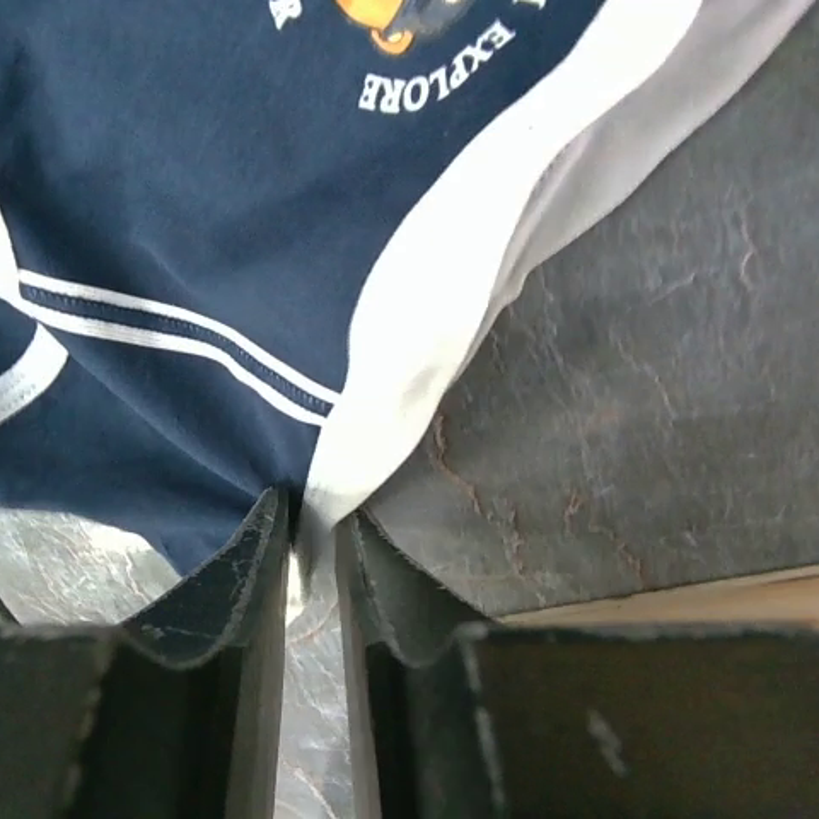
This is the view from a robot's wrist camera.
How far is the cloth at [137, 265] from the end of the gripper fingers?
6.3 centimetres
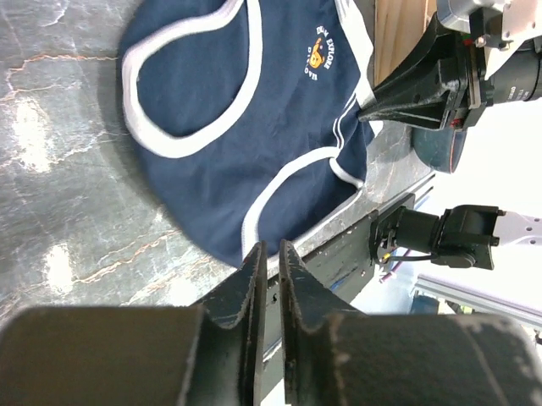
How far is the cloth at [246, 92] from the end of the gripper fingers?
10.2 centimetres
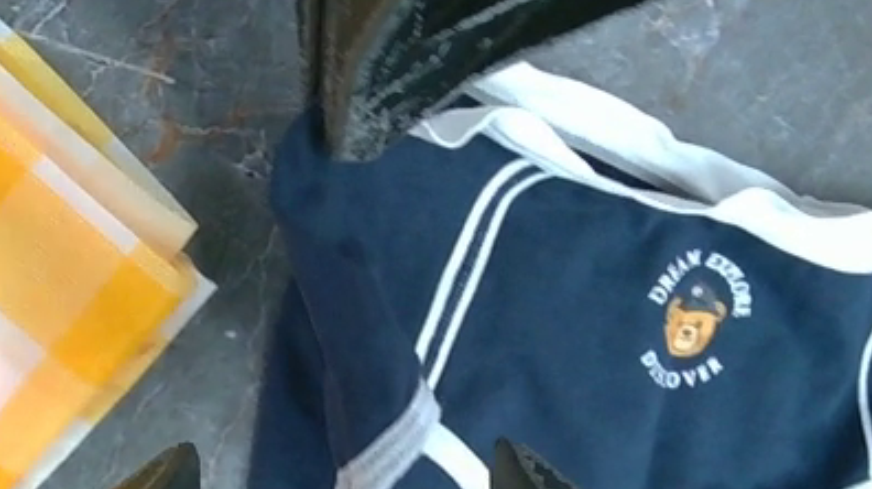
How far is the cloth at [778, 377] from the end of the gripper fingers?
16.1 centimetres
